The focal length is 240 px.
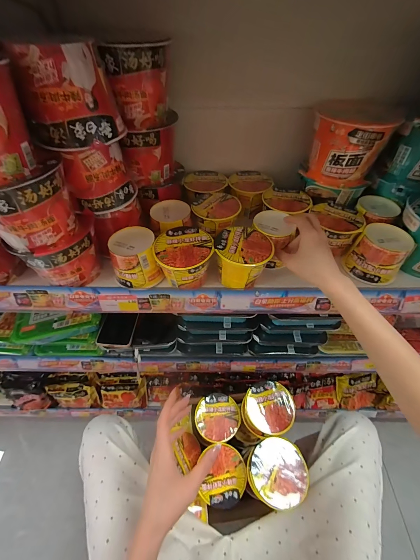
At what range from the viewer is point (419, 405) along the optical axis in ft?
0.880

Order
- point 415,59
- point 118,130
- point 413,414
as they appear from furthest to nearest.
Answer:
1. point 415,59
2. point 118,130
3. point 413,414

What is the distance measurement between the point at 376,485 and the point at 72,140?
31.02 inches

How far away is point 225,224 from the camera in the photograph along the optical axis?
1.567ft

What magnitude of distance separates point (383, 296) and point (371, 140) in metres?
0.270

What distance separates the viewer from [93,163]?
0.369 m

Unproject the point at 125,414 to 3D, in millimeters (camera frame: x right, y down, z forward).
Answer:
(-321, 511, 929)

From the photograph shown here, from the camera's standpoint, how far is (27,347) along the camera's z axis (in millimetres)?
623

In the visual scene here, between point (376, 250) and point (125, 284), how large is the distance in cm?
44.0

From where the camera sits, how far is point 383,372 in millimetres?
304

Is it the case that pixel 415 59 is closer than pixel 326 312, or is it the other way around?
pixel 326 312

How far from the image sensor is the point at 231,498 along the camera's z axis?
46.5 cm

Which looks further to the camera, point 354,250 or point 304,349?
point 304,349

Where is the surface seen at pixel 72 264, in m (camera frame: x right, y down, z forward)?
(-0.222, -0.024, 0.396)

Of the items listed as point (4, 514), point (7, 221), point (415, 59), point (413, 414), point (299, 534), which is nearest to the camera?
point (413, 414)

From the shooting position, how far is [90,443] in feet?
1.656

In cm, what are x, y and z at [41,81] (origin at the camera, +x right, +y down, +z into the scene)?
(-19.6, -23.2, 28.5)

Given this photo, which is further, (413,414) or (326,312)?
(326,312)

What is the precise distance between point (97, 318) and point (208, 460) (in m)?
0.364

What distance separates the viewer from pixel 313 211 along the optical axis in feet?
1.573

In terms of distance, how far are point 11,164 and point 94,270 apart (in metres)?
0.204

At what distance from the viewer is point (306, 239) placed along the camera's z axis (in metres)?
0.376

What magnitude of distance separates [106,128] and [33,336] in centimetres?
43.9
